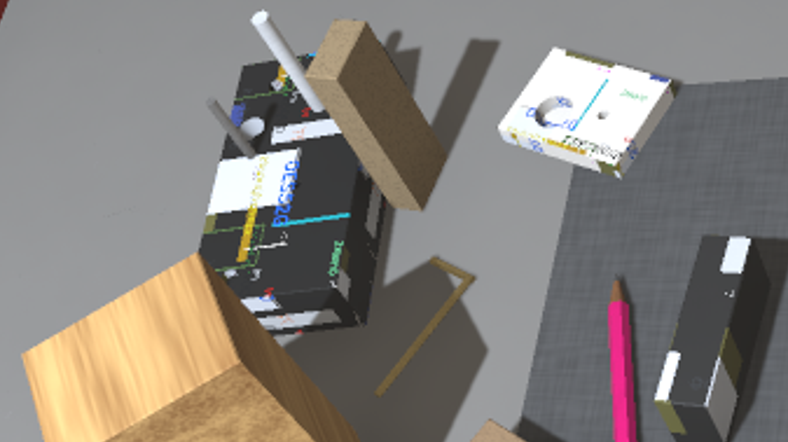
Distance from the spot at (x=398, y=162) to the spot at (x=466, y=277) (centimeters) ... 7 centimeters
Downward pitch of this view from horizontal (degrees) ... 46 degrees
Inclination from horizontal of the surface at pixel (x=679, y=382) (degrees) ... 0 degrees
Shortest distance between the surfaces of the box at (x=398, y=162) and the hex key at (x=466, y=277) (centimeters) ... 3 centimeters
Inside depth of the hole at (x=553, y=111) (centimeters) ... 1 centimeter
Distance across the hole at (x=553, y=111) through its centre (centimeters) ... 2 centimeters
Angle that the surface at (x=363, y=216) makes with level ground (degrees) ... 90 degrees
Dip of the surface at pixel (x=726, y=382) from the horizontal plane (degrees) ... 89 degrees
